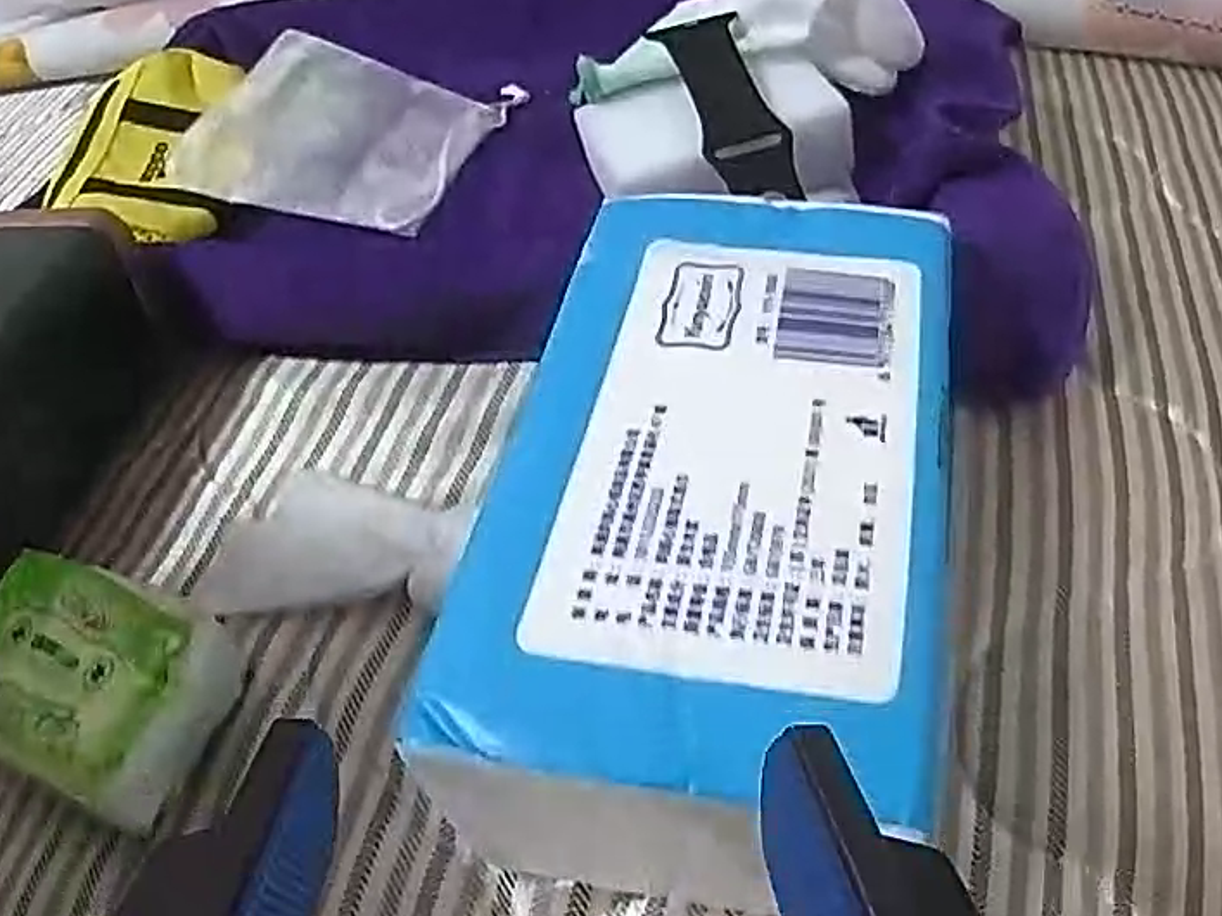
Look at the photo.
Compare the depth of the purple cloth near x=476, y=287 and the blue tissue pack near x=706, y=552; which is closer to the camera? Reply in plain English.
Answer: Weighing the purple cloth near x=476, y=287 against the blue tissue pack near x=706, y=552 for camera distance, the nearer is the blue tissue pack.
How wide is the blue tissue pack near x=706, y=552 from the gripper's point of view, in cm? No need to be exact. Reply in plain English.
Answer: A grasp on the blue tissue pack near x=706, y=552 requires a jaw opening of about 9 cm.
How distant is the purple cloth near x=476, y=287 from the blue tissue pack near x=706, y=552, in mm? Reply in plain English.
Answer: Measured in 3D, the distance from the blue tissue pack near x=706, y=552 to the purple cloth near x=476, y=287 is 139 mm.
